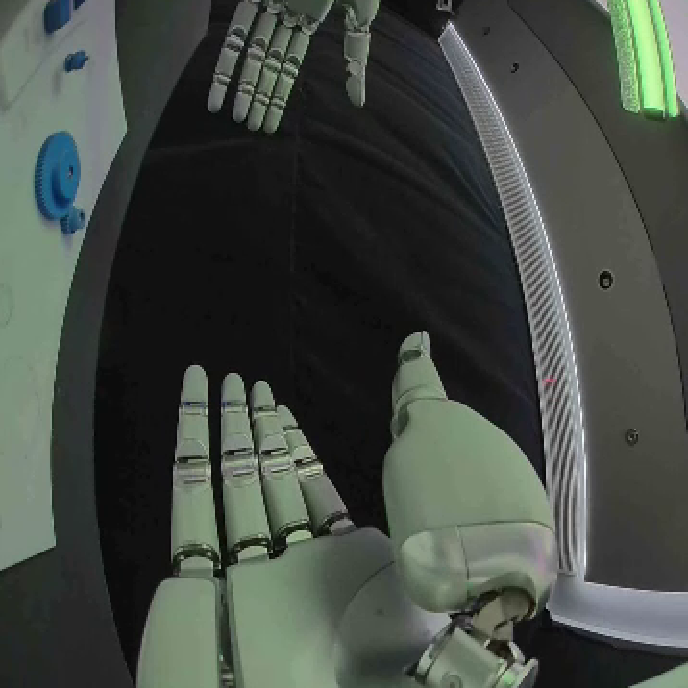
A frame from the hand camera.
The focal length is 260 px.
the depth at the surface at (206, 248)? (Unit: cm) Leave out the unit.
52.6
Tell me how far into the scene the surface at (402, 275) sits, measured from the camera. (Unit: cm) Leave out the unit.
85.6
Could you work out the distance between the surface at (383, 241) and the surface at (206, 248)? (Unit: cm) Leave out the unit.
55.0
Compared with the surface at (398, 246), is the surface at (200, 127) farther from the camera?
No.
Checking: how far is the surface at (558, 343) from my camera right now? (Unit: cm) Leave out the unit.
120.9
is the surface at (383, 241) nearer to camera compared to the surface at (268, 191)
No.
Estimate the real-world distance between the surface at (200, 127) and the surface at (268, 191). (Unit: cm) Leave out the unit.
24.8
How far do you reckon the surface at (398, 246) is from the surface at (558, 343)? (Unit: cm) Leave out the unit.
114.4
